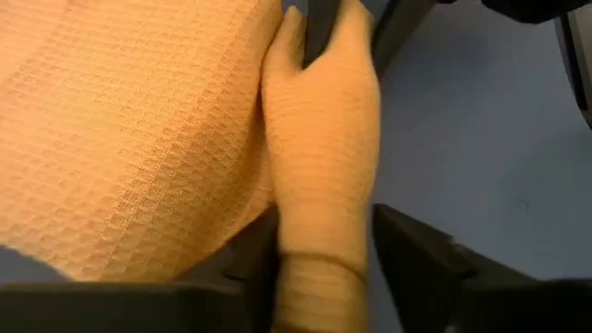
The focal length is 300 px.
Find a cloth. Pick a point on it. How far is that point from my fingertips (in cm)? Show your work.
Where the fingertips would meet: at (326, 221), depth ≈ 11.0 cm
Cloth: at (321, 118), depth ≈ 10.6 cm
Ahead = object depth - fingertip depth = 10.6 - 11.0 = -0.4 cm
Right of the fingertips ≈ -0.2 cm
Down from the fingertips ≈ -3.7 cm
Straight-line distance = sqrt(ahead^2 + right^2 + down^2) = sqrt((-0.4)^2 + (-0.2)^2 + (-3.7)^2) = 3.7 cm
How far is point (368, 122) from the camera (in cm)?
10.9
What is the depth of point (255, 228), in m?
0.08
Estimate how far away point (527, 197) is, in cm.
13.9
